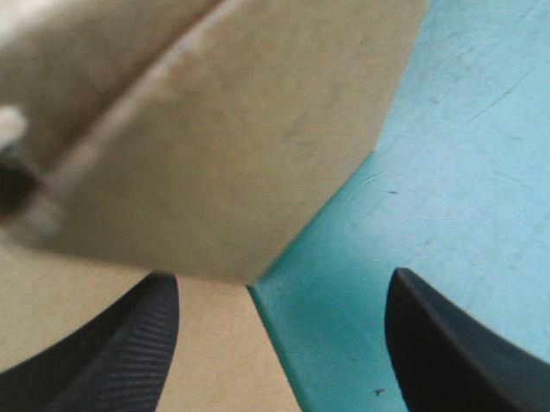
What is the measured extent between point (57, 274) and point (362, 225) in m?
0.17

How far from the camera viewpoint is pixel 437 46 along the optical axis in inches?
9.30

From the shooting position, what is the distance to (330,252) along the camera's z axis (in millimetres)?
231

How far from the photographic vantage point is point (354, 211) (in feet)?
0.76

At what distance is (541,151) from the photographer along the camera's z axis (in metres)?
0.22

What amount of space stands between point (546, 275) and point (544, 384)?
0.17 metres

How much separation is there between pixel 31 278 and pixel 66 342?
19.2cm

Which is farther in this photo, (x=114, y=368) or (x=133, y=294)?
(x=133, y=294)

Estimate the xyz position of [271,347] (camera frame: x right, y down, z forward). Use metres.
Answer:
(-0.002, 0.073, 0.227)

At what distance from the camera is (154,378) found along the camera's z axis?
0.10 m

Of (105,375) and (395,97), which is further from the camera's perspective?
(395,97)

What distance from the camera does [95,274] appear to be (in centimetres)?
24.3

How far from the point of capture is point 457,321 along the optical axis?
9.1 cm

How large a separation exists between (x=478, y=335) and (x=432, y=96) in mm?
177

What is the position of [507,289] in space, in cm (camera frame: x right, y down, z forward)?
(11.4, 4.1, 21.5)

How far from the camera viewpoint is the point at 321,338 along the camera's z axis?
227 mm

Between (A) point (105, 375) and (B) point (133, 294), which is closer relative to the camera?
(A) point (105, 375)

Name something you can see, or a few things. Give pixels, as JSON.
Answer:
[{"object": "cover", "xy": [267, 128]}]
